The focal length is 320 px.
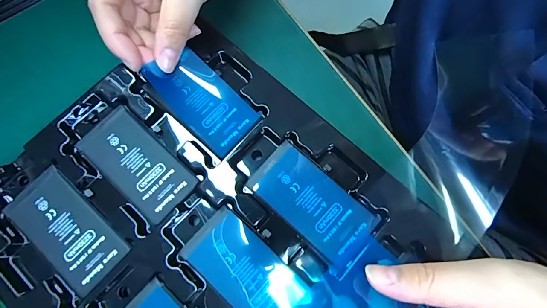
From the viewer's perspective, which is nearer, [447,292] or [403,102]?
[447,292]

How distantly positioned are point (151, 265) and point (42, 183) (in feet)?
0.324

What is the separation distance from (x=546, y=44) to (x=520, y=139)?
0.054 meters

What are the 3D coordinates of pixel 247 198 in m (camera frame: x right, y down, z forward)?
(-0.018, 0.030, 0.221)

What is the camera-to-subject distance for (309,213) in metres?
0.219

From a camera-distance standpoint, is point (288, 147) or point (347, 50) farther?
point (347, 50)

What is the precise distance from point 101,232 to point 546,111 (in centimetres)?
27.8

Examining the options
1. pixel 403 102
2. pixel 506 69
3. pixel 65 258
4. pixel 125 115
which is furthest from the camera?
pixel 403 102

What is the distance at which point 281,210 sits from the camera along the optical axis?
0.722 feet

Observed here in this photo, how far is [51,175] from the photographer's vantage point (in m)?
0.225

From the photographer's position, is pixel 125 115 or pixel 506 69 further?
pixel 125 115

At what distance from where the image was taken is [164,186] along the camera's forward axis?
0.224 metres

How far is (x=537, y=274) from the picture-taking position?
0.149 metres

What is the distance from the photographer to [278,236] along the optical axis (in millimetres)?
216

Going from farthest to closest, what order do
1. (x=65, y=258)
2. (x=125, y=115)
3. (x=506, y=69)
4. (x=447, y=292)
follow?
(x=125, y=115), (x=65, y=258), (x=506, y=69), (x=447, y=292)

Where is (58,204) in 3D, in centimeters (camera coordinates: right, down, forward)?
(-14.7, 3.5, 22.0)

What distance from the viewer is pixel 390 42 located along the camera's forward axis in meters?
0.347

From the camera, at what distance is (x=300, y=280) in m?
0.206

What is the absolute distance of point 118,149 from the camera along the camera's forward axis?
23.0cm

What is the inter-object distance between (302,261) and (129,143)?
14.6 centimetres

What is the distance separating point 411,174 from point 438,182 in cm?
2.0

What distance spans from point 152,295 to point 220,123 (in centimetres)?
12.3

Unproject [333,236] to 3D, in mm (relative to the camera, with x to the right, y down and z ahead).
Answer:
(40, 55, 214)
